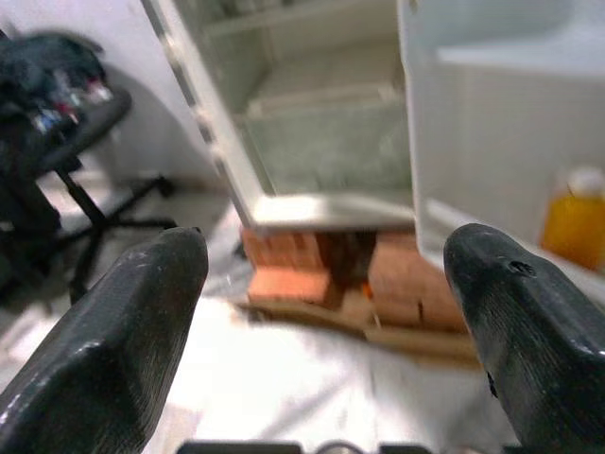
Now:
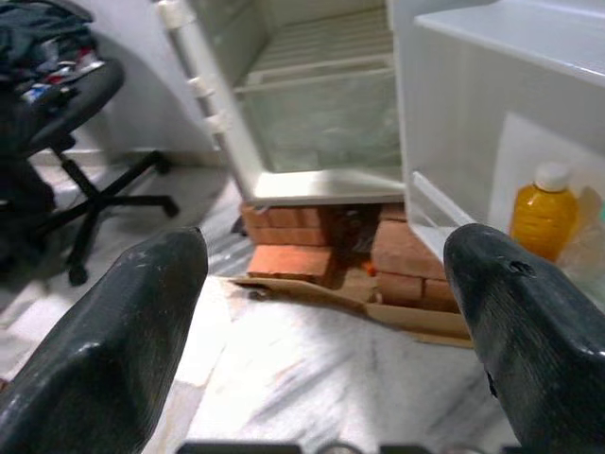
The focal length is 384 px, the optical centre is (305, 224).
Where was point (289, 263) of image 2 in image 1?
[289, 286]
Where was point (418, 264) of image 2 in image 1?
[415, 286]
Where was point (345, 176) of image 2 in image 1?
[345, 201]
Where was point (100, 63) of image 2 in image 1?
[108, 92]
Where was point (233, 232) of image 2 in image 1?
[233, 254]
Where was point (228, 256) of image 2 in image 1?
[228, 278]
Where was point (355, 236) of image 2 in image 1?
[354, 260]
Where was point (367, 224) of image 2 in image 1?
[364, 249]
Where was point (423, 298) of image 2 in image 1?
[420, 321]
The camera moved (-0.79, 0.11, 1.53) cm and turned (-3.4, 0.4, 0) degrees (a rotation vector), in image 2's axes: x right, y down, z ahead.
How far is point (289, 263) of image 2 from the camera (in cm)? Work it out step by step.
Same point in image 1: (289, 286)
Lens distortion: small
Corrected for the turn = (289, 286) rotated by (3.4, -0.4, 0) degrees = (286, 263)
Disparity in x = 286 - 289 = -3 px, too small to triangulate
Depth by eye ≈ 95.9 cm
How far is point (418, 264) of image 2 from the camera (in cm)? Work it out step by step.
Same point in image 1: (415, 286)
Lens distortion: small
Corrected for the turn = (415, 286) rotated by (3.4, -0.4, 0) degrees = (411, 263)
Disparity in x = 411 - 418 = -7 px, too small to triangulate
Depth by eye ≈ 74.7 cm
